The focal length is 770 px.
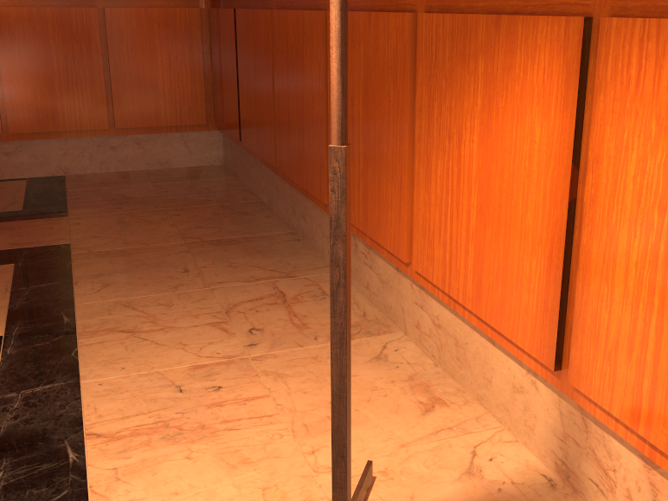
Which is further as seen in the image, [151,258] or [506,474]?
[151,258]

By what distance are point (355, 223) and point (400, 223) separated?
1.37 ft

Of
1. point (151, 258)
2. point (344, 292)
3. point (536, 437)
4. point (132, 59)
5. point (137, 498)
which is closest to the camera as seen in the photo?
point (344, 292)

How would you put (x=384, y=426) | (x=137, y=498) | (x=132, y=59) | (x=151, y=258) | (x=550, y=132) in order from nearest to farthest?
(x=550, y=132)
(x=137, y=498)
(x=384, y=426)
(x=151, y=258)
(x=132, y=59)

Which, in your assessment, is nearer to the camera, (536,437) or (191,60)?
(536,437)

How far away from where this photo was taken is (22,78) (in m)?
4.78

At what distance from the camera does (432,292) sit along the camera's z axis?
2279 mm

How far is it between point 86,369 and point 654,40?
184cm

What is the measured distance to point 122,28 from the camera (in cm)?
488

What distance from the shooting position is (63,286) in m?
3.07

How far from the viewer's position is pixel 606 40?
1.39 metres

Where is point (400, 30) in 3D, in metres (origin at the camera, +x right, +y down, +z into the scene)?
(0.20, -0.65, 2.25)

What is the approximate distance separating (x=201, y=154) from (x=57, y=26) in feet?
3.91

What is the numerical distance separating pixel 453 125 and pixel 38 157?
3723 millimetres

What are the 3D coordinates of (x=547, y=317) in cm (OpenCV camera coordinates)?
(47, 15, 167)

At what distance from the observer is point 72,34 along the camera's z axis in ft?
15.7

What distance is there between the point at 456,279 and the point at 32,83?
3668mm

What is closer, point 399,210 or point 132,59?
point 399,210

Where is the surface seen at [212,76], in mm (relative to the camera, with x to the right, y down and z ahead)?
(-812, -1165, 5167)

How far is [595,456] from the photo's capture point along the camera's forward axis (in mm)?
1646

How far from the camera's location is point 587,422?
65.4 inches

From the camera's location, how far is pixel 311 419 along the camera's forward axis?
2.07m

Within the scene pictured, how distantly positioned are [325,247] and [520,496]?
5.82 feet
